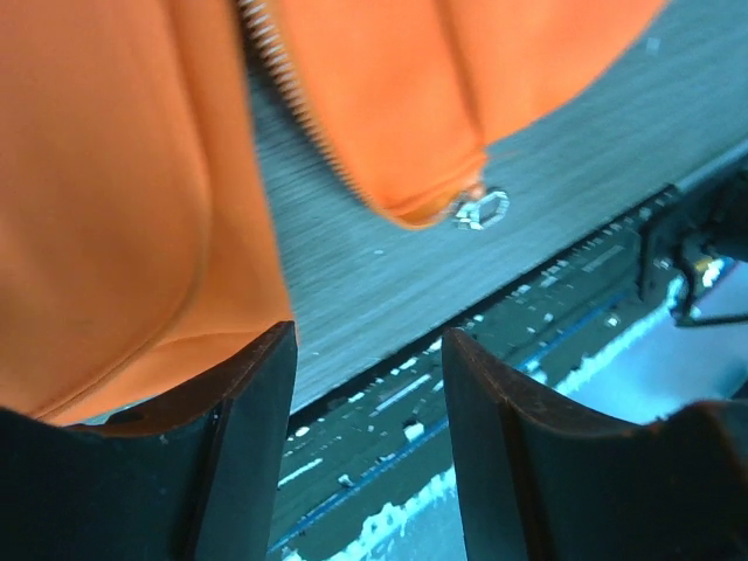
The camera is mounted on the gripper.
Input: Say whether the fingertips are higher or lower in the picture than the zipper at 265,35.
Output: lower
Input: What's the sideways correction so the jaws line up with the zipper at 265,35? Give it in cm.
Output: 2.6 centimetres left
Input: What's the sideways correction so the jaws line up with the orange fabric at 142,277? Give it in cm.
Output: 6.2 centimetres left
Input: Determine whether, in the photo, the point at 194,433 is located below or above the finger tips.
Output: below
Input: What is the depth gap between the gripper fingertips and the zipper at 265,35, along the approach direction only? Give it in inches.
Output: 1.7 inches
